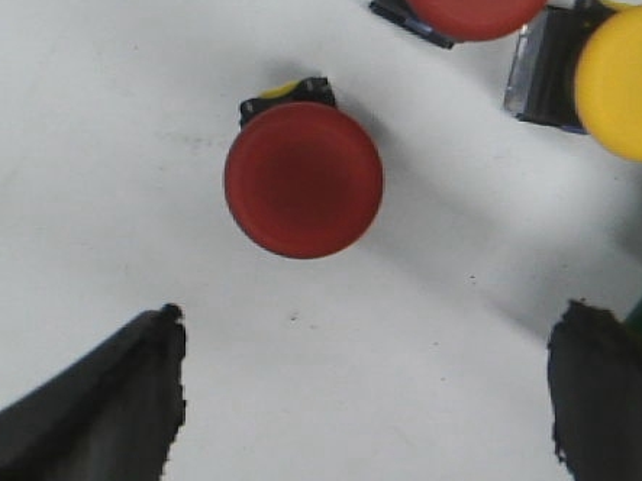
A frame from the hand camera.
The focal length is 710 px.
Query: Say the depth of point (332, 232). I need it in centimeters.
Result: 17.4
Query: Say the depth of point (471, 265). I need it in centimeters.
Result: 25.8
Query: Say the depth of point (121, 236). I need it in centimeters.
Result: 25.3
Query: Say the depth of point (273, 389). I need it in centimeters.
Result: 26.9
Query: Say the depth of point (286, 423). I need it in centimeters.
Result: 27.4
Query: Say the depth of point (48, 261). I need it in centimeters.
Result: 25.4
